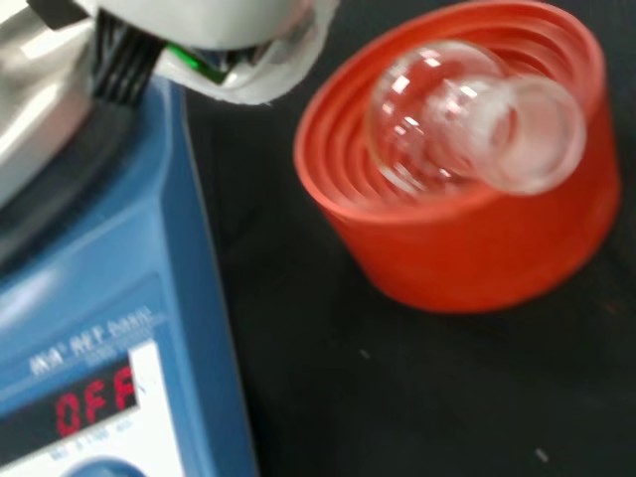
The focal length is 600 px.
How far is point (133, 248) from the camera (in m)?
0.186
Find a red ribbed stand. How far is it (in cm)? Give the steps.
Pixel: (480, 248)
Endpoints: (348, 246), (603, 65)
Size in the image = √((603 - 348)² + (246 - 65)²) = 313 px
True size ≈ 8.7 cm
Distance = focal length × true size / size in the image = 600 × 8.7 / 313 = 16.7 cm
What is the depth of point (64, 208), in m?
0.212
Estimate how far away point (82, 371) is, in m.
0.176
